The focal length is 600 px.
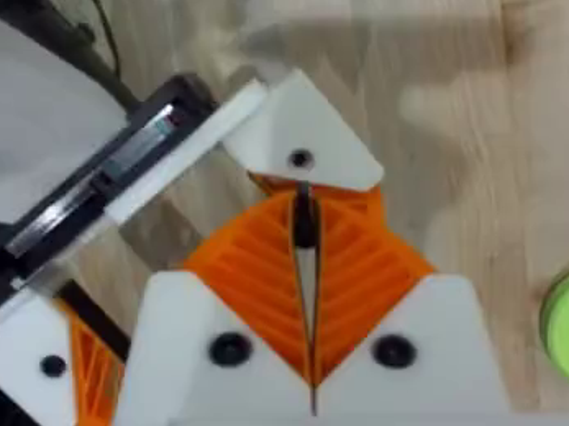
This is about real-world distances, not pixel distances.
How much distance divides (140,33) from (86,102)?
8.59 inches

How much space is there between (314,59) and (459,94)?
3.80 inches

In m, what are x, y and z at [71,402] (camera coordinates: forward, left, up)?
(0.248, 0.086, -0.077)

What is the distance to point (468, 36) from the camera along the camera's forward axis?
37.2cm

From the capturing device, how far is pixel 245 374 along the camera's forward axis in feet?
0.44

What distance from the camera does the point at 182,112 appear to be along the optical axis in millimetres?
205

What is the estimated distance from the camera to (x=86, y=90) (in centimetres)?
18.8

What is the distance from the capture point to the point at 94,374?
25.1 cm

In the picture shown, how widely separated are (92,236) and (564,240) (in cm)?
31.2

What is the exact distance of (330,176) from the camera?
225 millimetres

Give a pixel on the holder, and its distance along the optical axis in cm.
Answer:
(297, 143), 22.1 cm

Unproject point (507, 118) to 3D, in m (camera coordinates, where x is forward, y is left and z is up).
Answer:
(0.384, -0.144, 0.061)

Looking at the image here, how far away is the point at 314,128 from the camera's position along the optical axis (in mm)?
220

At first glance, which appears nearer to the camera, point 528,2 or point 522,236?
point 528,2

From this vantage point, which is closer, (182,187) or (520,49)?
(520,49)

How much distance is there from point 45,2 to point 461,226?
29.2cm

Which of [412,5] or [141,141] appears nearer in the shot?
[141,141]

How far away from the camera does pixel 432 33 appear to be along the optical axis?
0.37m
